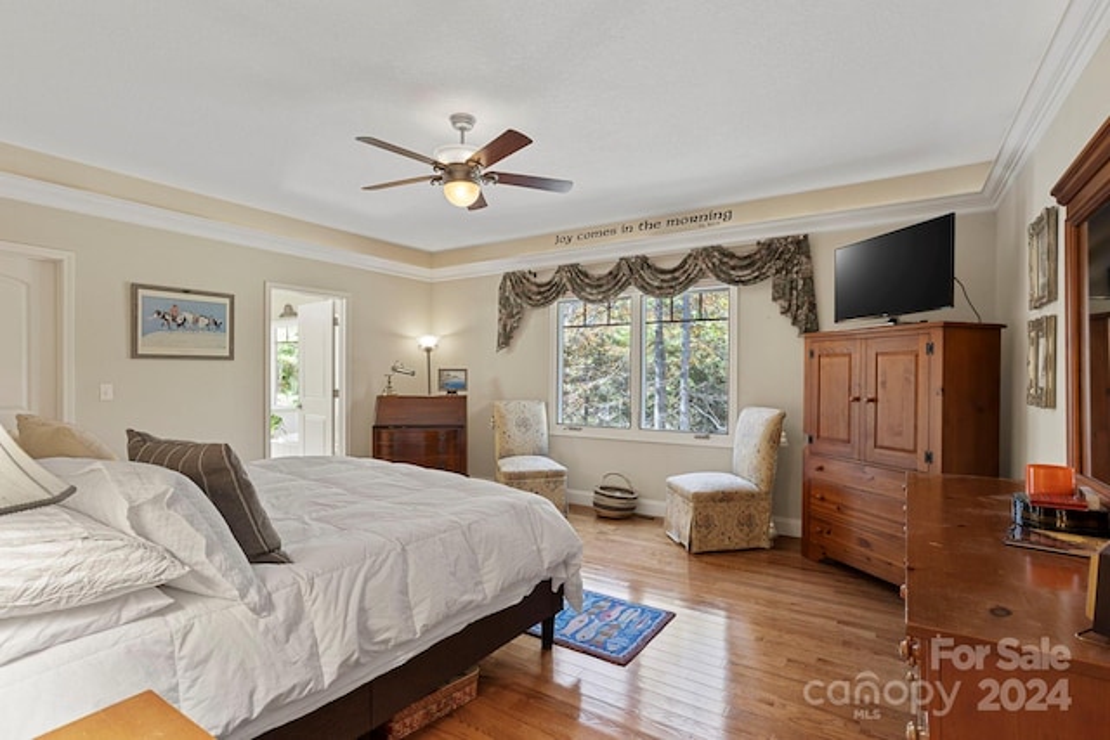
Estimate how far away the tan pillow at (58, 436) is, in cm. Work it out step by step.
Edge pixels: (15, 417), (114, 458)
Physical span ≈ 38.7 cm
Apparent span = √((114 − 15)² + (458 − 417)²) = 107 px
Focal length ≈ 550 px
Depth = focal length × physical span ÷ apparent span = 550 × 38.7 ÷ 107 = 198.9 cm
